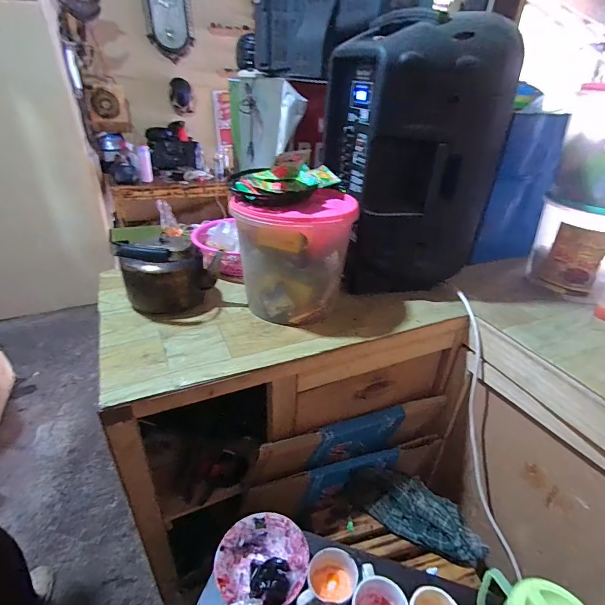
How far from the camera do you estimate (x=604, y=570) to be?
68.0 cm

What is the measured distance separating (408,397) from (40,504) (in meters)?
1.64

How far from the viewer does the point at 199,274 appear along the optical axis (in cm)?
82.2

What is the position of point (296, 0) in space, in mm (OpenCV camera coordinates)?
(-17, -974, 1231)

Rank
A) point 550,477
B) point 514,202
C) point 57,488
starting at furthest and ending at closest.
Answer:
point 57,488, point 514,202, point 550,477

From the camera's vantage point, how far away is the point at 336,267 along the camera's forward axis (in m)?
0.75

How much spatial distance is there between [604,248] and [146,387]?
1.05 meters

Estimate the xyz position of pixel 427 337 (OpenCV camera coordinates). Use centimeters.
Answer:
(28.8, 8.2, 83.6)

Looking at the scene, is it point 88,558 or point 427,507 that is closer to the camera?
point 427,507

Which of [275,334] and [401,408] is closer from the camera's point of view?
[275,334]

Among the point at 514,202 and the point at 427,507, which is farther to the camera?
the point at 514,202

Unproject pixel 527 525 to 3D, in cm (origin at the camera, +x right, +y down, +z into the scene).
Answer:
(52.4, 51.8, 82.0)

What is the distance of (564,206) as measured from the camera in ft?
3.01

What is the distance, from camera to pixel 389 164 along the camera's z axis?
75.1 centimetres

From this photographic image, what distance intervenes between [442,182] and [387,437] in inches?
23.98

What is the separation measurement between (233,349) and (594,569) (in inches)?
33.16

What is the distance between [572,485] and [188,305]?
0.89m

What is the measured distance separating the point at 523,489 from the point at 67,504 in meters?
1.74

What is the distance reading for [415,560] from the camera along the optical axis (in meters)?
0.78

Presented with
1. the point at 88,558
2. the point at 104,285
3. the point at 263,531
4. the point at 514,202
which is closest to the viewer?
the point at 263,531

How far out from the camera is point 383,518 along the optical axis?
826 mm

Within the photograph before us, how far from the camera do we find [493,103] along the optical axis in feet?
2.36

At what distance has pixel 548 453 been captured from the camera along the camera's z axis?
0.76m
